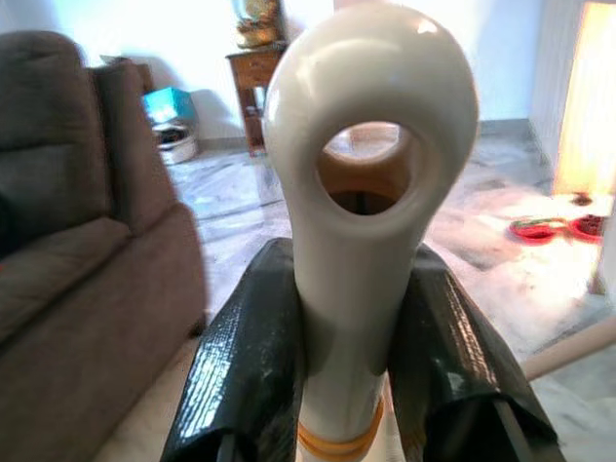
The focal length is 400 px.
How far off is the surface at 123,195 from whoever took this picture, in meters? 0.88
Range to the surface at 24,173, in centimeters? 78
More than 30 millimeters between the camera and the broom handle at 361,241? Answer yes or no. yes
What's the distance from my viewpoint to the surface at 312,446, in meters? 0.10
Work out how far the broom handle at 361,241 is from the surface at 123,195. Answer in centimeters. 92
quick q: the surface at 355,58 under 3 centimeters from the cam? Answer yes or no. no
